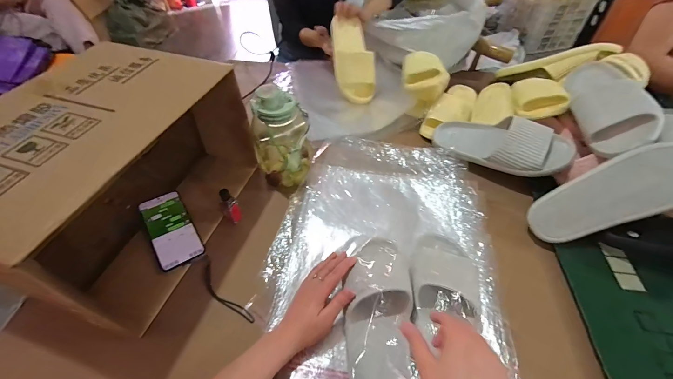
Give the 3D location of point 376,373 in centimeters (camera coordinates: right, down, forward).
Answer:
(5.4, 24.5, 38.5)

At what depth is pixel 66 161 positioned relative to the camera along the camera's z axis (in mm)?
374

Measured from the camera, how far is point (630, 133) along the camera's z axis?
0.534 m

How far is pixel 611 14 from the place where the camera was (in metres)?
1.156

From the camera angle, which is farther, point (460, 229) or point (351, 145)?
point (351, 145)

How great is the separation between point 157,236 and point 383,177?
1.501ft

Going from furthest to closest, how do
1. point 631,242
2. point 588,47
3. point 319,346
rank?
point 588,47, point 631,242, point 319,346

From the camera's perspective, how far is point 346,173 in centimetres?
63.4

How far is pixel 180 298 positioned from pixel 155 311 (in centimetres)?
3.9

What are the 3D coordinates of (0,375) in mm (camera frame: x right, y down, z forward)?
(-492, 273, 422)

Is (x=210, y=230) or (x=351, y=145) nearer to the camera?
(x=210, y=230)

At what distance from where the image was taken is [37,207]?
0.380m

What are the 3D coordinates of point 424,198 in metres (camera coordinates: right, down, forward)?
(0.179, 0.018, 0.587)

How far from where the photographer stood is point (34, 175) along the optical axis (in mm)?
340

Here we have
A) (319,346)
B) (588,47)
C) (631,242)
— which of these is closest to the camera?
(319,346)

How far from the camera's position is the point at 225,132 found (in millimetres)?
570

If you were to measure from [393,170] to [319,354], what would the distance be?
38.7cm

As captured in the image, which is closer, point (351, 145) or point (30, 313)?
point (30, 313)

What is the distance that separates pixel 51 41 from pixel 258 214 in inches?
81.30

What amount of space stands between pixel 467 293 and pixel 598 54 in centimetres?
70.3

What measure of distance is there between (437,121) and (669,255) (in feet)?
1.592

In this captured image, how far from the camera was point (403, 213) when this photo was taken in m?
0.576

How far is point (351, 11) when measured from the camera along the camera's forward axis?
0.821 metres
